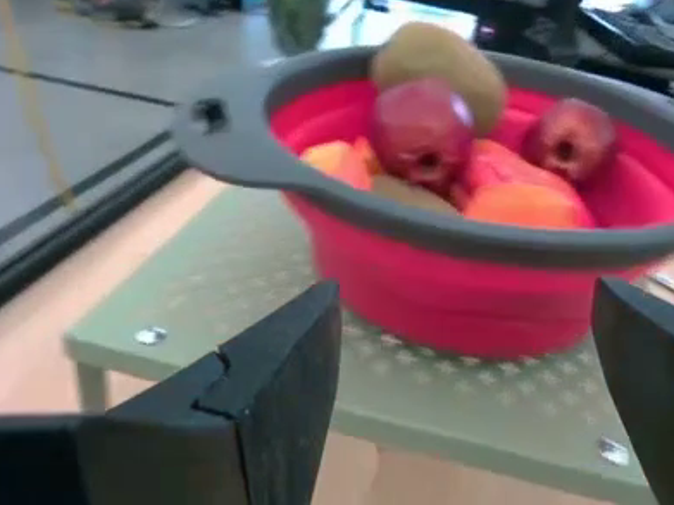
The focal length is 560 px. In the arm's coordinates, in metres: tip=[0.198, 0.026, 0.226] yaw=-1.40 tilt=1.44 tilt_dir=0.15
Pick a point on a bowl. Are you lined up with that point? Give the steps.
Bowl: at (478, 254)
Going straight down, the gripper lands: below the picture
Error right in the picture ≈ 0.010 m
Error up in the picture ≈ 0.043 m
Picture right, in the arm's axes = (cos(yaw), sin(yaw)) = (cos(-1.40), sin(-1.40)) = (0.170, -0.985)
Picture up, in the arm's axes = (-sin(yaw), cos(yaw)) = (0.985, 0.170)
Move = error right × picture right + error up × picture up = 0.010 × (0.170, -0.985) + 0.043 × (0.985, 0.170) = (0.044, -0.003) m
Goal = tip + move = (0.198, 0.026) + (0.044, -0.003) = (0.242, 0.023) m
Length of the move = √(0.044² + (-0.003)²) = 0.044 m
Lined up (within 0.02 m)? 0.044 ≥ 0.02, so no
